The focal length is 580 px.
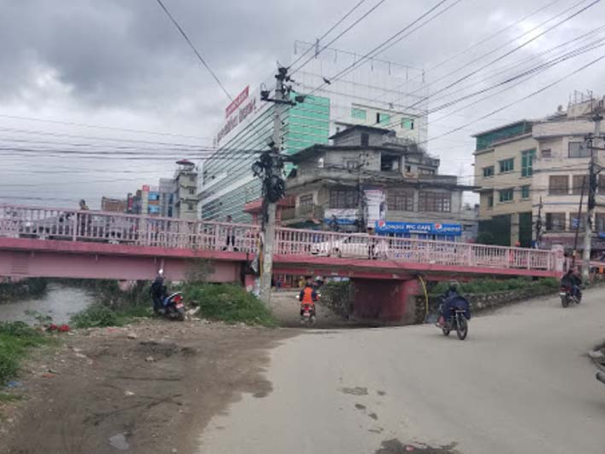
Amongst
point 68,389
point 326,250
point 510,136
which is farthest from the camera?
point 510,136

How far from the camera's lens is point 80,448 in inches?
203

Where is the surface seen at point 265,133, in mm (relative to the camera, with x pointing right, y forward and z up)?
(-2921, 45192, 7315)

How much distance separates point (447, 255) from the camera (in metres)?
25.5

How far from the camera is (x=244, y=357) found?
34.0ft

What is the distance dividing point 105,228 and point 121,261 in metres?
1.21

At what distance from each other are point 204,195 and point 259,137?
31671 mm

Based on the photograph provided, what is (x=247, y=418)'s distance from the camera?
6.26m

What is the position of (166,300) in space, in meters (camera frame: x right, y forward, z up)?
(-3.68, 15.68, -1.98)

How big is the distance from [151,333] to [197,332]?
1249 mm

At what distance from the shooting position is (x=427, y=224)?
1718 inches

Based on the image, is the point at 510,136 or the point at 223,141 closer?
the point at 510,136

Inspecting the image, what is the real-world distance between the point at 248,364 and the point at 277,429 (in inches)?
153

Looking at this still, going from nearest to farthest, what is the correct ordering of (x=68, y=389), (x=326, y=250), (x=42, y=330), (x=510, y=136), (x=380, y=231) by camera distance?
(x=68, y=389), (x=42, y=330), (x=326, y=250), (x=380, y=231), (x=510, y=136)

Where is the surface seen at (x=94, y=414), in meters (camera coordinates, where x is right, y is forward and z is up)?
(-2.22, 6.20, -1.99)

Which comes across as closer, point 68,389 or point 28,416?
point 28,416

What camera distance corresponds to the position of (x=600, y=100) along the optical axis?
44452 millimetres

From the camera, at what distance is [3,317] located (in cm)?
3376

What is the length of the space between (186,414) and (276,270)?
1523 cm

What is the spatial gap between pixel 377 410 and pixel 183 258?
43.1 feet

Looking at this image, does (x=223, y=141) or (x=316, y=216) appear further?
(x=223, y=141)

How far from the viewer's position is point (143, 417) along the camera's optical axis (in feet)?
20.2

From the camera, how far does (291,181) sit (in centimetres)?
4787
